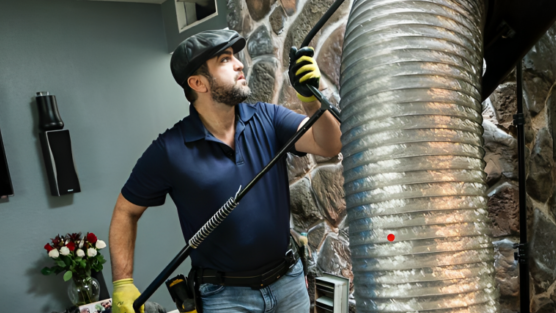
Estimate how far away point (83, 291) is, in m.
2.75
